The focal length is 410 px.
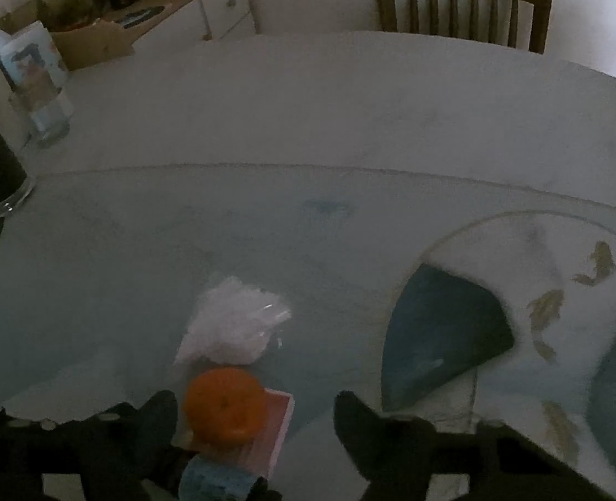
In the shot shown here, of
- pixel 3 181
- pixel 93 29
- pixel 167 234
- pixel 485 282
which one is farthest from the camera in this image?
pixel 93 29

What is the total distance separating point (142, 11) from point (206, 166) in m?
0.623

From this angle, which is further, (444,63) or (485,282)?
(444,63)

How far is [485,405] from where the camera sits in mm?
181

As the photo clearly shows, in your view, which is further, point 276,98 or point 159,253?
point 276,98

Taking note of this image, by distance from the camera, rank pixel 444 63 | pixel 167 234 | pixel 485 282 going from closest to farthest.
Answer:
pixel 485 282, pixel 167 234, pixel 444 63

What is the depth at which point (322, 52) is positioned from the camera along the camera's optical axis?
1.523ft

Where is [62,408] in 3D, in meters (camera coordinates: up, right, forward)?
(-0.091, -0.145, 0.199)

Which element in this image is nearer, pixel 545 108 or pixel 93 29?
pixel 545 108

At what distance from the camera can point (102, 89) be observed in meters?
0.510

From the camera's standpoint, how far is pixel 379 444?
0.093m

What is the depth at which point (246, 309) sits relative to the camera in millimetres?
208

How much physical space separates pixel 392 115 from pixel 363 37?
208 millimetres

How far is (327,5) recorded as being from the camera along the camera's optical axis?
1028 mm

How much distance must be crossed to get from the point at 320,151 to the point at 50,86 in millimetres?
382

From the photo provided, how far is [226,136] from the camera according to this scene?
1.178 feet

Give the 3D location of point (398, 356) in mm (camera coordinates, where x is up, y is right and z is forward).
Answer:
(-53, 47, 205)

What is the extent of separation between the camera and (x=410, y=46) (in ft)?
1.496

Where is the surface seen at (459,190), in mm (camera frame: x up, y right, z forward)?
(45, 109, 281)

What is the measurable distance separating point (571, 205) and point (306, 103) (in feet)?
0.821

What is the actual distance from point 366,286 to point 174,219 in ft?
0.494

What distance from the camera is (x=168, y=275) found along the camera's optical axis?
0.258 meters

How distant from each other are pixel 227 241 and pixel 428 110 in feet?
0.733
